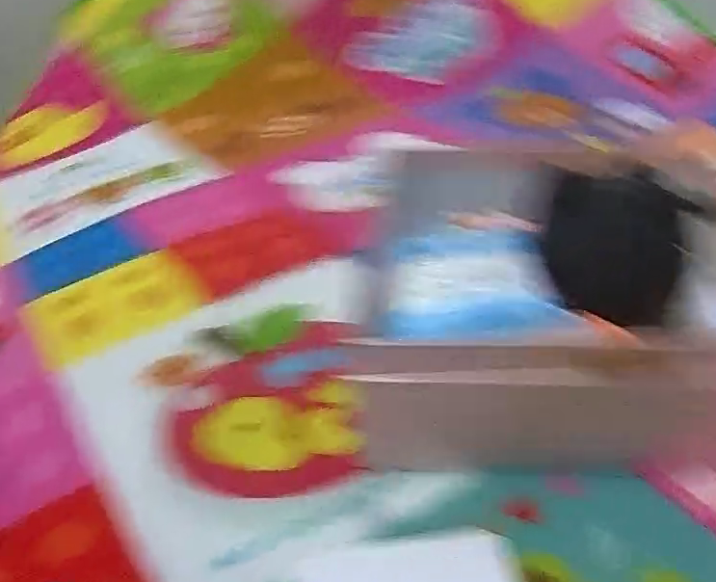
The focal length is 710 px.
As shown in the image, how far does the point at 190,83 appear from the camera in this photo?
2.572 feet

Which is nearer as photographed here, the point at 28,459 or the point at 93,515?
the point at 93,515

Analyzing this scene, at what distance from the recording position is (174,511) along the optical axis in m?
0.296

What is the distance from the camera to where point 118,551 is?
27.6 centimetres

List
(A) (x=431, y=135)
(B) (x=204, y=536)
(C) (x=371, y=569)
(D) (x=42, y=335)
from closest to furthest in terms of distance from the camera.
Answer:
(C) (x=371, y=569)
(B) (x=204, y=536)
(D) (x=42, y=335)
(A) (x=431, y=135)

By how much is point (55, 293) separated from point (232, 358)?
0.551ft

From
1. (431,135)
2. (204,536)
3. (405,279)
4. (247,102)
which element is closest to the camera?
(204,536)

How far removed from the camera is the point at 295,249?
1.582ft

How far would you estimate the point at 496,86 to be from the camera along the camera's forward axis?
2.335 ft

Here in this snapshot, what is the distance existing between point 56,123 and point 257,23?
25.9 centimetres

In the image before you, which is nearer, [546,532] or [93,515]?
[546,532]

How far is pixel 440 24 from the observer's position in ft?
2.455

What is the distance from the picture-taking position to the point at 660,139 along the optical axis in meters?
0.601

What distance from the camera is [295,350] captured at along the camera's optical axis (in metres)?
0.388

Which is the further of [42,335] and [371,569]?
[42,335]

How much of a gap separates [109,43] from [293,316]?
58.8 centimetres

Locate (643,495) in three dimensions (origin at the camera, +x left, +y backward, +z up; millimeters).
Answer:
(-120, -274, -81)

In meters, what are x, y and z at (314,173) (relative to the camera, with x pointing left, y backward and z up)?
(0.035, -0.592, 0.098)

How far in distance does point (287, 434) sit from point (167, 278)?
0.588 feet

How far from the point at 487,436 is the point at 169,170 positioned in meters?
0.463

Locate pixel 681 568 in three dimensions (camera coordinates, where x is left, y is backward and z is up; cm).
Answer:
(-12.6, -24.0, -10.1)

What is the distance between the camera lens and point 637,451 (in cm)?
28.4

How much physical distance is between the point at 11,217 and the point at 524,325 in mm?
515
